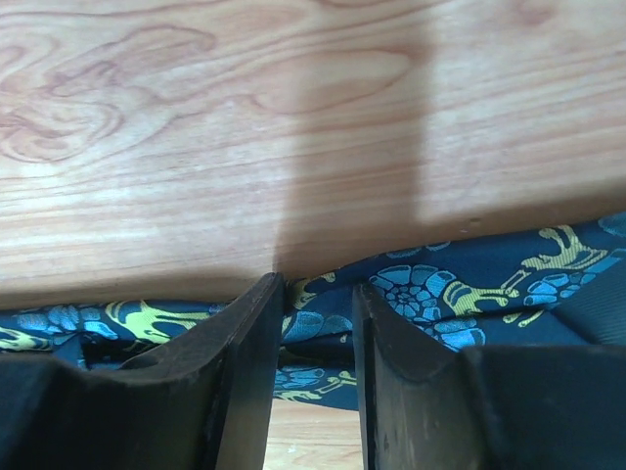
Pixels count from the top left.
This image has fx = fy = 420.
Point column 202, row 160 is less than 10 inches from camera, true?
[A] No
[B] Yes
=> B
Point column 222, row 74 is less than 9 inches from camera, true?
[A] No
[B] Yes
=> B
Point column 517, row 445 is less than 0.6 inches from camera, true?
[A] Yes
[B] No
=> B
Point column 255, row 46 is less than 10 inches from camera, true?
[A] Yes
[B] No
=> A
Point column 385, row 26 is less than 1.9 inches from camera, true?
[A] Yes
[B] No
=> B
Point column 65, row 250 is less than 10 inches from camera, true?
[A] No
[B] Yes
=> B
